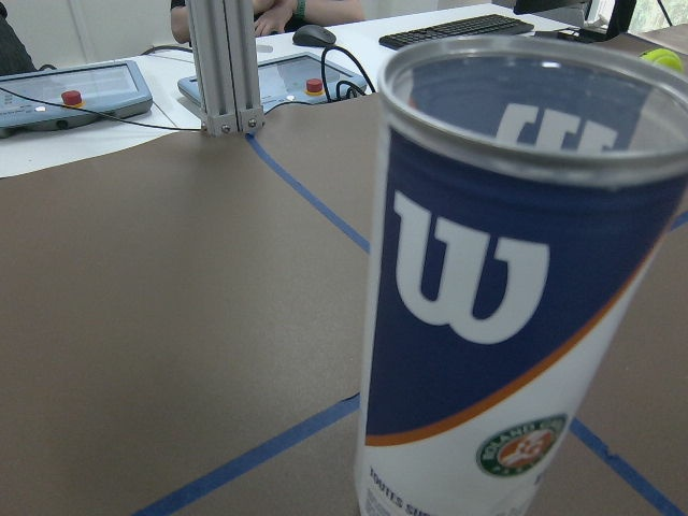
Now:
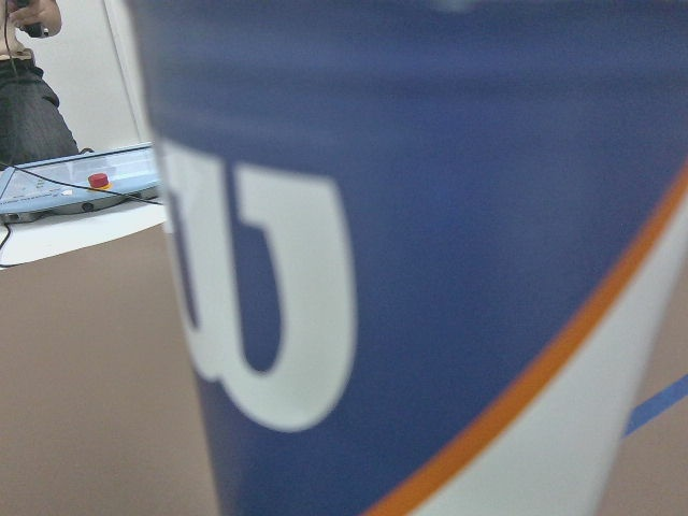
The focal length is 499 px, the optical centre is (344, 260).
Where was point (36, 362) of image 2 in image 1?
[73, 252]
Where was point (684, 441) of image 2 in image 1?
hidden
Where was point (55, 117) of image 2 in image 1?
[6, 30]
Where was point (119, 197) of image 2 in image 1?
[93, 115]
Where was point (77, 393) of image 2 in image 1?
[118, 275]
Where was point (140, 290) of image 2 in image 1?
[151, 196]
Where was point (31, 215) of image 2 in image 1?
[5, 131]
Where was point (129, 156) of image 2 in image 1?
[95, 74]
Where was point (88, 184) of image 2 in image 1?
[62, 101]
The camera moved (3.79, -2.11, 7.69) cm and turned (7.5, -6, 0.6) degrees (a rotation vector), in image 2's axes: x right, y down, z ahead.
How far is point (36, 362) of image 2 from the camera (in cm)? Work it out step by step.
In image 1: (73, 252)
Lens distortion: small
Corrected for the turn = (73, 252) rotated by (-7.5, 6, -0.6) degrees = (136, 319)
Shift in x = 136 - 36 = 100 px
Pixels from centre = 136 - 344 = -208 px
Depth = (focal length · move right - pixels from centre · move ahead) / shift = (499 · 3.79 - (-208) · 7.69) / 100 = (1891.21 - (-1599.52)) / 100 = 3490.73 / 100 = 34.9 cm
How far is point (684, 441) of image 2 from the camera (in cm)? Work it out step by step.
In image 1: hidden, so can't triangulate
Depth by eye ≈ 26.4 cm
